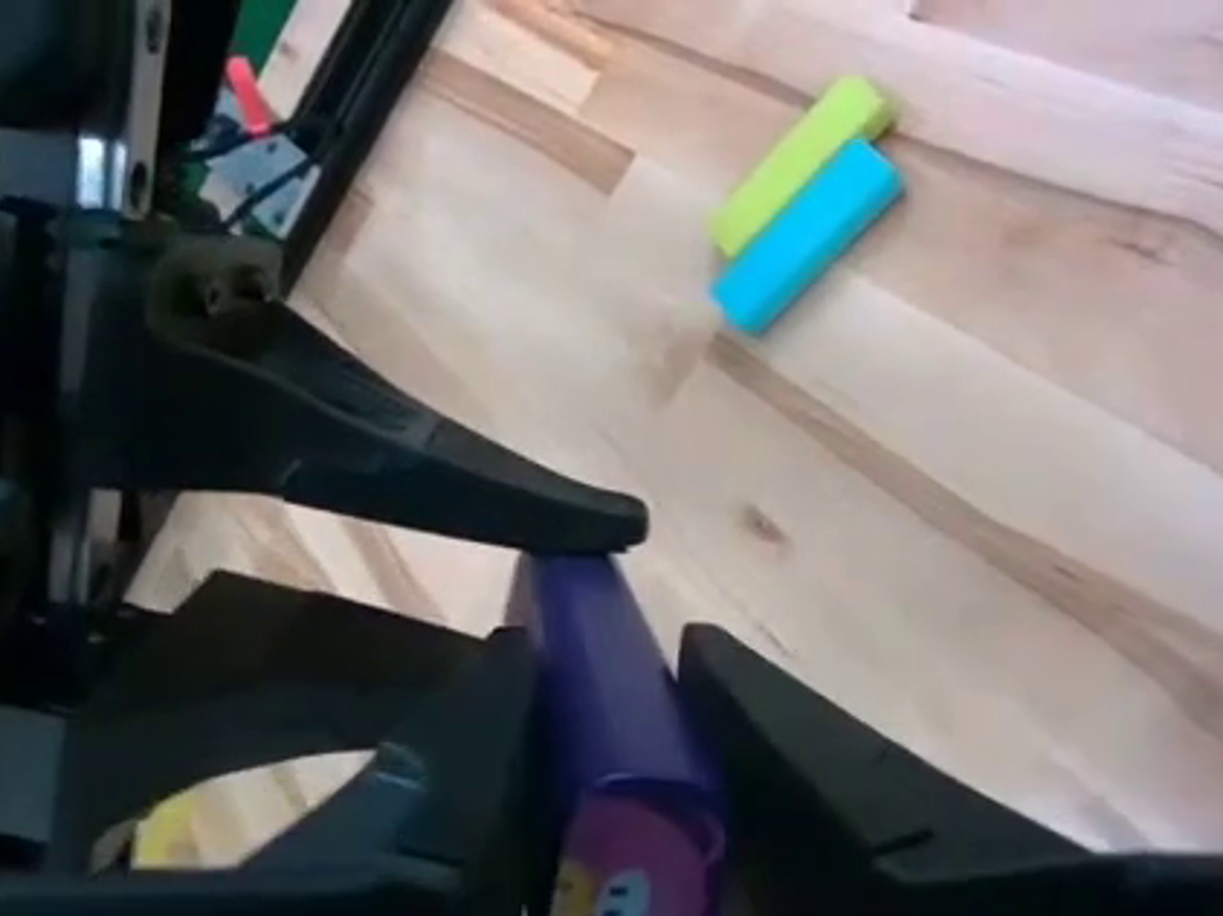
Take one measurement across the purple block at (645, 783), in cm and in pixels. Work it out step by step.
Actual span: about 1.4 cm
Edges: (558, 790), (717, 779)
Apparent span = sqrt((717 - 558)^2 + (790 - 779)^2) = 159 px
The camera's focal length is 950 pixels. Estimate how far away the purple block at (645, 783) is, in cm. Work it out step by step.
Depth = focal length * actual span / apparent span = 950 * 1.4 / 159 = 8.4 cm
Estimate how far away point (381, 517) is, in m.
0.129
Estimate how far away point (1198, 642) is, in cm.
25.0
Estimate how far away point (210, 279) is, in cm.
12.5
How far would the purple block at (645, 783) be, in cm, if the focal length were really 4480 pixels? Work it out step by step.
Depth = focal length * actual span / apparent span = 4480 * 1.4 / 159 = 39.4 cm
